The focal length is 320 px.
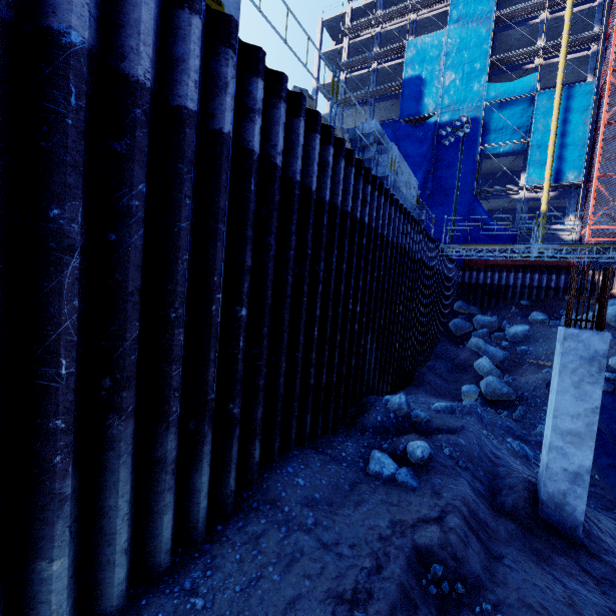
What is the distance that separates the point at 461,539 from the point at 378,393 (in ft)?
17.8

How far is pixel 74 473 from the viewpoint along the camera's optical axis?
102 inches

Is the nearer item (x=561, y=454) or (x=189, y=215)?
(x=189, y=215)

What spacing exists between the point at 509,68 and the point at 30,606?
4855cm

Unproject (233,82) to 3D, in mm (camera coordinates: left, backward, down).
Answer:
(837, -3612, -2533)

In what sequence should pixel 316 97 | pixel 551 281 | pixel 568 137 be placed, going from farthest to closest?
pixel 316 97
pixel 568 137
pixel 551 281

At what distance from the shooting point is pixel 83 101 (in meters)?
2.37

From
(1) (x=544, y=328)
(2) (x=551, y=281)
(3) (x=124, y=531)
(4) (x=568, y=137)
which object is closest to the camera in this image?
(3) (x=124, y=531)

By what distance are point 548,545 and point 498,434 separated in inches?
194

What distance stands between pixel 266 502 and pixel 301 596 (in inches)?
51.0

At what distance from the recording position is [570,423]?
5.62 meters

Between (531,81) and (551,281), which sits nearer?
(551,281)

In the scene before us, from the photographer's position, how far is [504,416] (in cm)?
1261

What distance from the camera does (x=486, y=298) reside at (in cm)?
2523

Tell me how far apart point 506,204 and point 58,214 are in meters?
36.7

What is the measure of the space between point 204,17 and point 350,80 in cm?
4519

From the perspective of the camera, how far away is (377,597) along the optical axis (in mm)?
3378

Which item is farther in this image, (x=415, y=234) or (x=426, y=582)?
(x=415, y=234)

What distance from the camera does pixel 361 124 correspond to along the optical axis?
11166 millimetres

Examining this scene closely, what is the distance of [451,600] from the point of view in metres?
3.90

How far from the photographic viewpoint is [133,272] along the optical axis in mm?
2821

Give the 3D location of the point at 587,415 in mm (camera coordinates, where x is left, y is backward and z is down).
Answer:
(-4745, -5507, 1823)

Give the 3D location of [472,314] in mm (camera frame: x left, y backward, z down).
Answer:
(-12529, -24689, 465)
